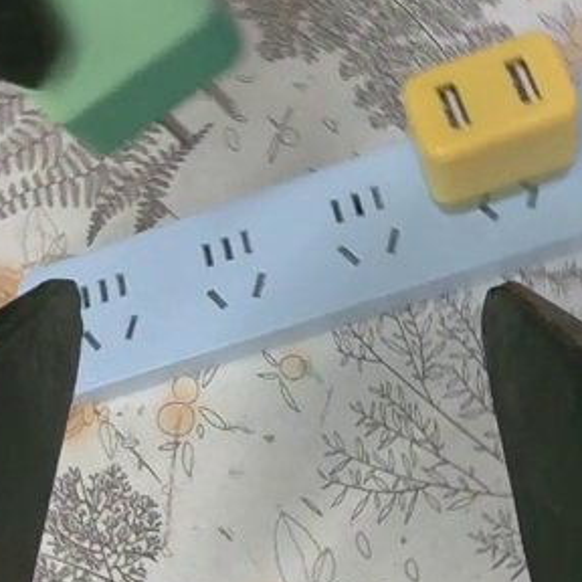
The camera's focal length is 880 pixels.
If the blue power strip at (289, 257) and the yellow plug at (490, 116) are sorted by x with reverse=True, which ends up last, the yellow plug at (490, 116) or the blue power strip at (289, 257)?
Answer:
the blue power strip
Is this statement false or true: the blue power strip at (289, 257) is not to the left of the yellow plug at (490, 116)?
Answer:
false
Moving your eyes downward from the top of the picture, which do you hit first: the yellow plug at (490, 116) or the blue power strip at (289, 257)?
Answer:
the yellow plug
